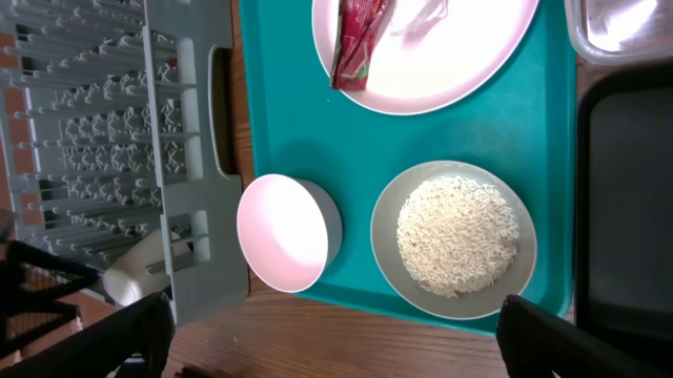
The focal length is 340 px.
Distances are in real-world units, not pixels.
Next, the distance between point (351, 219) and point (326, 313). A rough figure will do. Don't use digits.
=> twelve centimetres
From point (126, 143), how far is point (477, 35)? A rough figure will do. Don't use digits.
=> fifty-two centimetres
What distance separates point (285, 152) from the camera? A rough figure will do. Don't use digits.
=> thirty-eight centimetres
